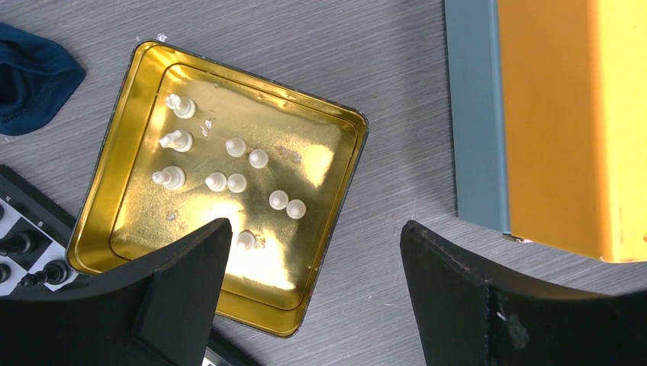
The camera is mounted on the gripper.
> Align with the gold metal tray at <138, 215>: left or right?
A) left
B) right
A
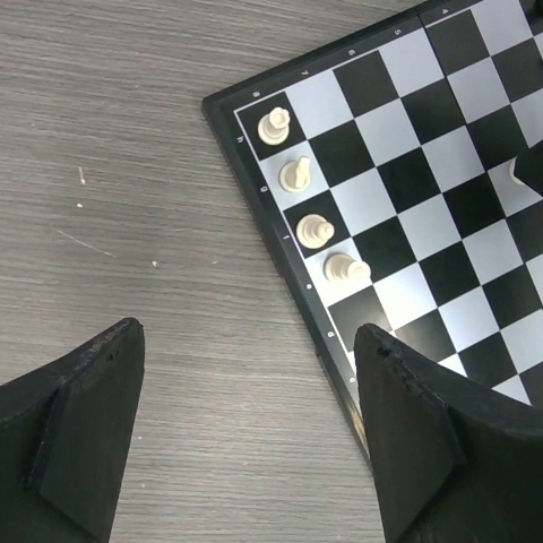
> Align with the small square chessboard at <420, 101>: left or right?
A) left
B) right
B
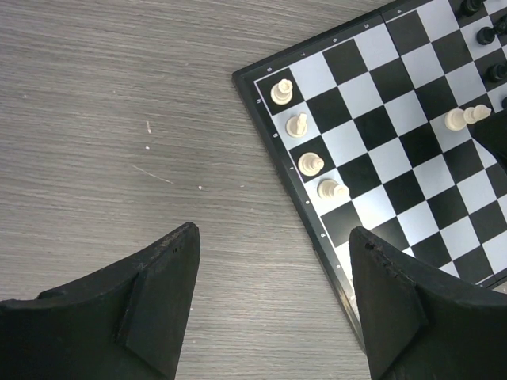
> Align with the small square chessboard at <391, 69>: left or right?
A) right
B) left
A
